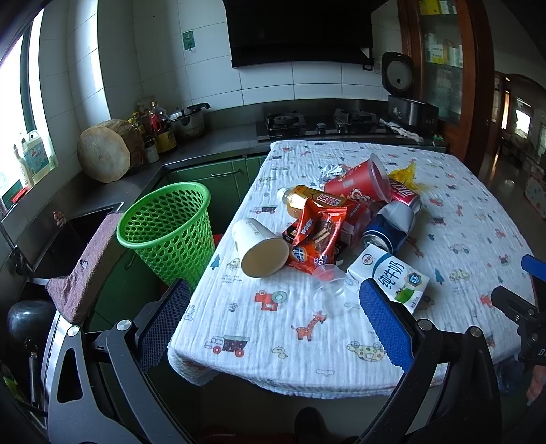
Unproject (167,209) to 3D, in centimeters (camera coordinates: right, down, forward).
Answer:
(-33.9, -3.6, 60.2)

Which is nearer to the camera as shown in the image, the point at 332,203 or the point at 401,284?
the point at 401,284

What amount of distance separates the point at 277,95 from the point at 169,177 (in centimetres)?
83.2

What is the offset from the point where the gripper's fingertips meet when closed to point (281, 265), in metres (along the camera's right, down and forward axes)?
(0.010, 0.034, 0.190)

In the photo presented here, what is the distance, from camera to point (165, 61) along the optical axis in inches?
35.77

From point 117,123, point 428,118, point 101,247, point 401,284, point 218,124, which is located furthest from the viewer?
point 218,124

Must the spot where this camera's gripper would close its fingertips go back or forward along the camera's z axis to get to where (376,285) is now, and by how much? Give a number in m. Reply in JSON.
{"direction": "back", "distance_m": 0.034}

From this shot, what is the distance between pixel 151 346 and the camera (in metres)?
0.06

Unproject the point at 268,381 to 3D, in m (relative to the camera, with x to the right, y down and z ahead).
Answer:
(-0.008, 0.194, 0.200)

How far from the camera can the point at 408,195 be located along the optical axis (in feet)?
1.11

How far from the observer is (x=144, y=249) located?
15.68 inches

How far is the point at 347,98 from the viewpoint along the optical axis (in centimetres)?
120.4

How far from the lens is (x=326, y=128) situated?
98.5 centimetres

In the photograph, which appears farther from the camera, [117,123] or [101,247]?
[117,123]

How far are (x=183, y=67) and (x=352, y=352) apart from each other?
1.50 m

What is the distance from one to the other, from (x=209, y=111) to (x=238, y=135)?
0.37m

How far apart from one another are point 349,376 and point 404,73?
1532 mm

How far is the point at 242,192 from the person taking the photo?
97.6 centimetres

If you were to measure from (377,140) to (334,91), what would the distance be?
56.8 cm

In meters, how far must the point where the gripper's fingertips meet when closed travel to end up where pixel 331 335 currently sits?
0.16

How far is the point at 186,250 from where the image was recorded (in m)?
0.46

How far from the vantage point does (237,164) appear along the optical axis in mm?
888

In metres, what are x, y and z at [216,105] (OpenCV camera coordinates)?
(-0.374, -0.732, 1.166)

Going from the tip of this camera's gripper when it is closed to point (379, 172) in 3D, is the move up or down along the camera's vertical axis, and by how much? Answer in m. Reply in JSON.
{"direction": "up", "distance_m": 0.129}

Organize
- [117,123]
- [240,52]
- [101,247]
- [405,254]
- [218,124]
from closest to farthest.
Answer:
[405,254] → [101,247] → [117,123] → [240,52] → [218,124]

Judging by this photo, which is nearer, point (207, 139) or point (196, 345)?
point (196, 345)

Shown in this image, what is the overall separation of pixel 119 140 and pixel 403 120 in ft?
4.68
